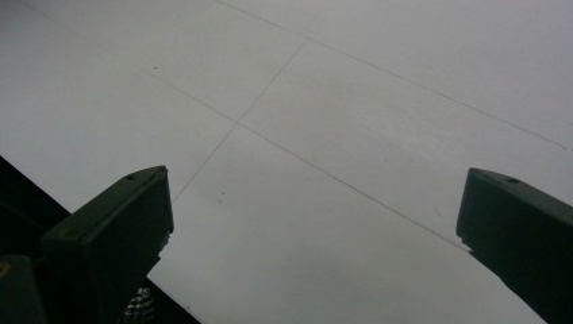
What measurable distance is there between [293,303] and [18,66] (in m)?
0.287

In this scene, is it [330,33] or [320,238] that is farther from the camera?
[330,33]

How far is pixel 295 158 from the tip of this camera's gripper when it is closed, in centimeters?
8.1

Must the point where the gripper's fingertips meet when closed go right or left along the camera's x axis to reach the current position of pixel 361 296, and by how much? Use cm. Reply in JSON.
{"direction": "right", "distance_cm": 3.2}

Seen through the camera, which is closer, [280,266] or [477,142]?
[280,266]

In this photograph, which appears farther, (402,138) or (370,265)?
(402,138)

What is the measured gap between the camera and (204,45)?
240mm

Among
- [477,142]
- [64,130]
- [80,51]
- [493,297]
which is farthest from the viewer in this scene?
[80,51]

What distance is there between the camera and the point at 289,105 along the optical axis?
0.691 ft

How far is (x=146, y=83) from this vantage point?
0.745 feet

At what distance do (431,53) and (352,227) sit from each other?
14.9 cm

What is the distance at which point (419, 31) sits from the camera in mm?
231

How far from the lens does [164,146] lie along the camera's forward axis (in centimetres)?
20.3

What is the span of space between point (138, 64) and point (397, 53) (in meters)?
0.205

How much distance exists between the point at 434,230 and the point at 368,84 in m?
0.109

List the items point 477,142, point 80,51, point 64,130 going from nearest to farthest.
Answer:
point 477,142 → point 64,130 → point 80,51

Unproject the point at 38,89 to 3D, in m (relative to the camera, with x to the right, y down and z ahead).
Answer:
(-0.196, -0.057, 0.231)

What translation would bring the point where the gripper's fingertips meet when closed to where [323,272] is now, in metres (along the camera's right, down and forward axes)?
(0.012, 0.055, 0.052)

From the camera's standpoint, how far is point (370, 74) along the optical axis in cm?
21.7

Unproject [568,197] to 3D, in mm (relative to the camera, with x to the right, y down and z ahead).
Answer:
(165, 21, 171)

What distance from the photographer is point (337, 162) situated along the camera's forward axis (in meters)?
0.190

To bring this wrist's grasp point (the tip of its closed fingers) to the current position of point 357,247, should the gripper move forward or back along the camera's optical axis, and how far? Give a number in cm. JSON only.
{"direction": "forward", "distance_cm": 5.6}

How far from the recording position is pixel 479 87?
0.206m

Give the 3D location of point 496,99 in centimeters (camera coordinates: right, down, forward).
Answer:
(14.5, -4.3, 20.1)

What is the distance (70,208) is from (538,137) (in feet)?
1.001

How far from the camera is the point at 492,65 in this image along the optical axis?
0.213 meters

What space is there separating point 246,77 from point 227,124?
0.043 metres
